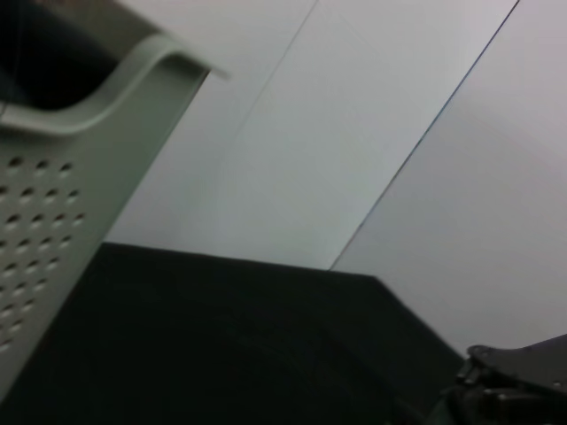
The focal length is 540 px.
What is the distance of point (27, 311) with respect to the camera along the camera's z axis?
206mm

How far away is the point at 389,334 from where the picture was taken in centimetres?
70.6

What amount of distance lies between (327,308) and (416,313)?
23.4 cm

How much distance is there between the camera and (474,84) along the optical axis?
31.83 inches

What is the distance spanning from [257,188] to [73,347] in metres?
0.356

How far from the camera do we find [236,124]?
22.49 inches

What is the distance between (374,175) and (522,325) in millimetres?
296

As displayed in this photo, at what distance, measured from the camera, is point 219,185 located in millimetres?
607

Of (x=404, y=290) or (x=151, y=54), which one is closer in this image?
(x=151, y=54)

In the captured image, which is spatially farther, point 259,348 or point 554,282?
point 554,282

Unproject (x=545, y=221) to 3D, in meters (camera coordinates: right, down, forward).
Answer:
(0.374, 0.009, 0.762)

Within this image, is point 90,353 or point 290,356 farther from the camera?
point 290,356

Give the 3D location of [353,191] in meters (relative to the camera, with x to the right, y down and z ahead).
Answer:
(0.112, -0.035, 0.802)

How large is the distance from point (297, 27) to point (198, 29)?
0.122m

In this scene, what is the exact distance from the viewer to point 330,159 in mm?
718

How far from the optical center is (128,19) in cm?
27.7

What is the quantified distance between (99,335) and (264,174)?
1.096 ft

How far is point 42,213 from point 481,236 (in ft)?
2.374

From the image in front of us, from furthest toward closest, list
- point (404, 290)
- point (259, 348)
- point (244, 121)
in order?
point (404, 290)
point (244, 121)
point (259, 348)

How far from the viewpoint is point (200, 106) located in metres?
0.525

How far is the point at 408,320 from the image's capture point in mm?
814

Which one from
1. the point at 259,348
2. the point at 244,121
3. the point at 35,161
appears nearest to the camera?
the point at 35,161

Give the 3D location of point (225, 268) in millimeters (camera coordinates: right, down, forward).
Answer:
(-56, 58, 582)
